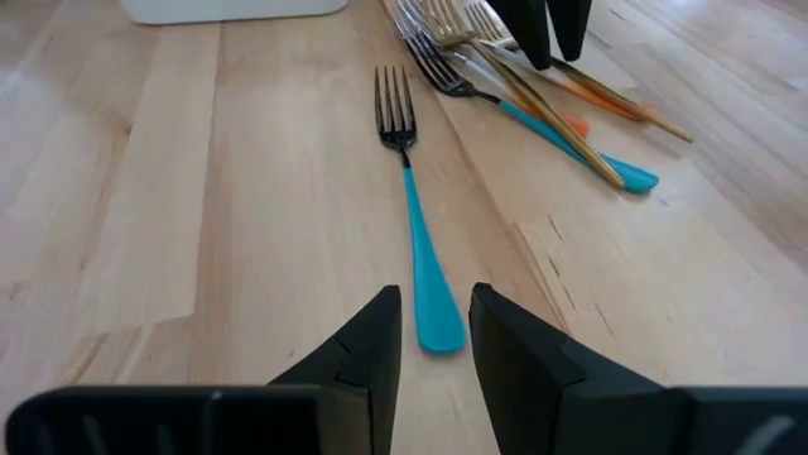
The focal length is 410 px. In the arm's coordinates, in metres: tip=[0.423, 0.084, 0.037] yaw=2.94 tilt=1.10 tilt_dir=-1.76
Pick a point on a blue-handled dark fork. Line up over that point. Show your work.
Blue-handled dark fork: pixel (438, 321)
Spot straight below the gripper: (434, 375)
Offset right in the picture: about 0.002 m
Offset up in the picture: about 0.020 m
Picture right, in the arm's axes = (cos(yaw), sin(yaw)) = (cos(2.94), sin(2.94)) = (-0.980, 0.200)
Picture up, in the arm's axes = (-sin(yaw), cos(yaw)) = (-0.200, -0.980)
Move = offset right * picture right + offset up * picture up = 0.002 * (-0.980, 0.200) + 0.020 * (-0.200, -0.980) = (-0.006, -0.019) m
Goal = tip + move = (0.423, 0.084) + (-0.006, -0.019) = (0.417, 0.065) m
Distance to move = sqrt((-0.006)^2 + (-0.019)^2) = 0.01992 m
Lined up already (within 0.02 m)? 0.01992 < 0.02, so yes
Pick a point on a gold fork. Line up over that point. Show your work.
Gold fork: pixel (450, 33)
Spot straight below the gripper: (434, 375)
Offset right in the picture: about 0.020 m
Offset up in the picture: about 0.235 m
Picture right, in the arm's axes = (cos(yaw), sin(yaw)) = (cos(2.94), sin(2.94)) = (-0.980, 0.200)
Picture up, in the arm's axes = (-sin(yaw), cos(yaw)) = (-0.200, -0.980)
Move = offset right * picture right + offset up * picture up = 0.020 * (-0.980, 0.200) + 0.235 * (-0.200, -0.980) = (-0.067, -0.226) m
Goal = tip + move = (0.423, 0.084) + (-0.067, -0.226) = (0.356, -0.142) m
Distance to move = sqrt((-0.067)^2 + (-0.226)^2) = 0.236 m
Lined up already (within 0.02 m)? 0.236 >= 0.02, so no
